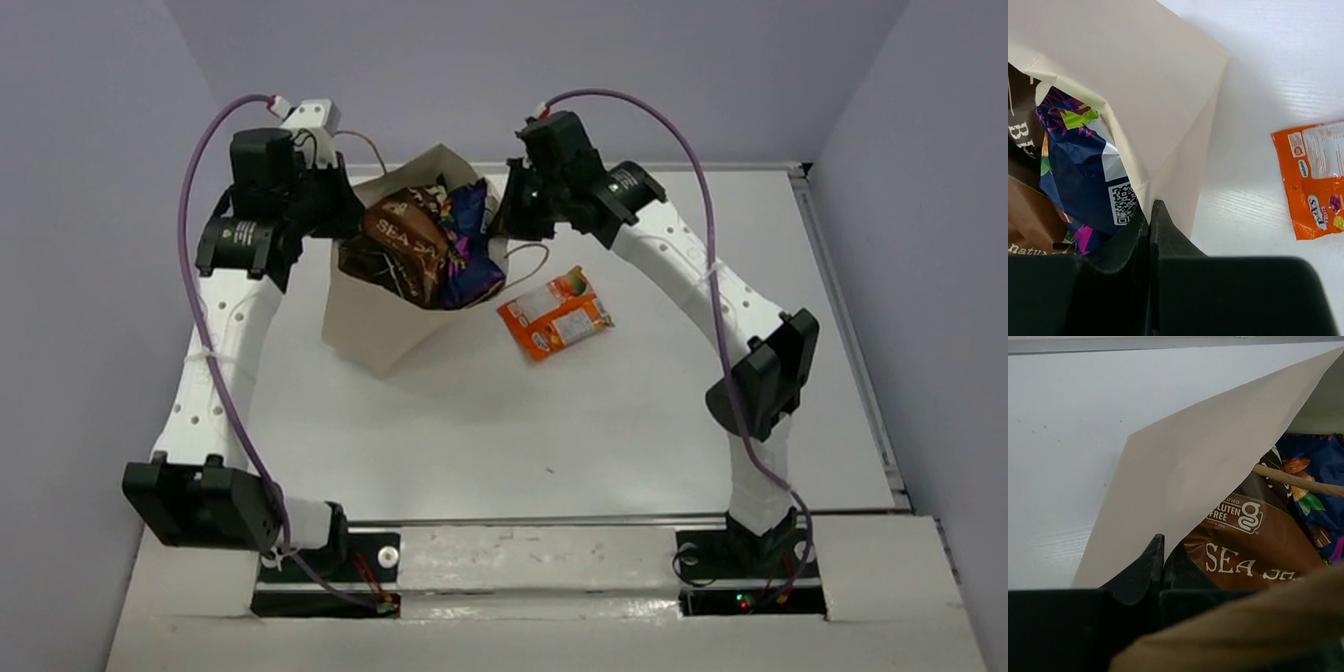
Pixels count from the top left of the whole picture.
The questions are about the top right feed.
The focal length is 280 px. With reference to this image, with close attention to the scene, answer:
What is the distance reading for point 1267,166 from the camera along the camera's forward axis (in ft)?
1.164

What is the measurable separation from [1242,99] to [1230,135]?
0.160 feet

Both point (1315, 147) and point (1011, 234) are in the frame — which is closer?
point (1011, 234)

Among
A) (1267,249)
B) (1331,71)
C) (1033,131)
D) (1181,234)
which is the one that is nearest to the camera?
(1181,234)

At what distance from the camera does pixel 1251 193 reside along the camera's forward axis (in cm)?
37.0

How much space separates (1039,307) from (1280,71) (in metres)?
0.357

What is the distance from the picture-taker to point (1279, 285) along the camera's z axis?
0.106 feet

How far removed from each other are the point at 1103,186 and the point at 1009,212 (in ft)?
0.238

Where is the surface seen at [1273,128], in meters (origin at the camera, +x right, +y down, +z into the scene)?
(0.120, -0.049, 0.345)

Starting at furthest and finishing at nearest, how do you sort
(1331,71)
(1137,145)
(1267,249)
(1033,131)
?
(1267,249) > (1331,71) > (1033,131) > (1137,145)

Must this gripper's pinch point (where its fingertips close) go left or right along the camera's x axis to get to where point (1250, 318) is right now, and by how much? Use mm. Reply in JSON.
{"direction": "right", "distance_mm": 20}

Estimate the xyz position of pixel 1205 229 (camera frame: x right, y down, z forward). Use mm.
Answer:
(44, 91, 413)

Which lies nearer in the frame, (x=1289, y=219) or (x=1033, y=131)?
(x=1033, y=131)

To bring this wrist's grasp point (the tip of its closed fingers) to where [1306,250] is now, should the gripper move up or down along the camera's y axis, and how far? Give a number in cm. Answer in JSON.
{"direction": "down", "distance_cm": 8.1}

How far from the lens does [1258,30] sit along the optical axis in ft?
1.111

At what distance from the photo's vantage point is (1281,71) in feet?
1.088

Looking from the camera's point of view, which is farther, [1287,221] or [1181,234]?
[1287,221]

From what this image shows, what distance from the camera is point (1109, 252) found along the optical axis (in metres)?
0.078

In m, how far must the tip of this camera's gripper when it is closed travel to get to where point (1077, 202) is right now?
0.044

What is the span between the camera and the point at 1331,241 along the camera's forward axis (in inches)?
12.98

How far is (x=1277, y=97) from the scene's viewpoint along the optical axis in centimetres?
33.8

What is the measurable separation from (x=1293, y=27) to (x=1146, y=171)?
0.939ft

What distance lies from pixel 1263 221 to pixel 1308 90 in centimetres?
17.0

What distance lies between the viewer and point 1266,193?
1.180 feet

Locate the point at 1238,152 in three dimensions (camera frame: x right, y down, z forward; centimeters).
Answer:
(8.3, -2.0, 37.1)

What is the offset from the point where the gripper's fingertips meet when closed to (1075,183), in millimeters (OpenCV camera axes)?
(-44, -11, 4)

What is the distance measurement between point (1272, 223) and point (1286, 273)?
1.153ft
